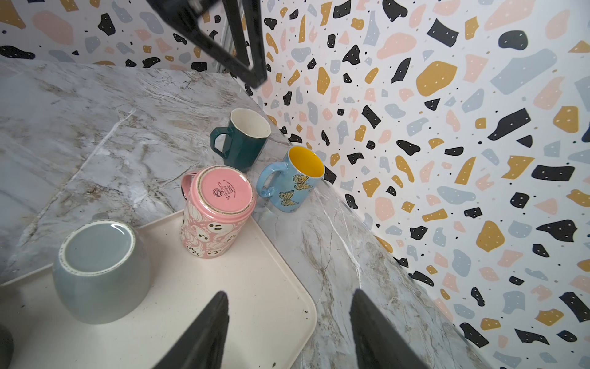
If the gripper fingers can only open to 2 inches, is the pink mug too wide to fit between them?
yes
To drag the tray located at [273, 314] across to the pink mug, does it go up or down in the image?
up
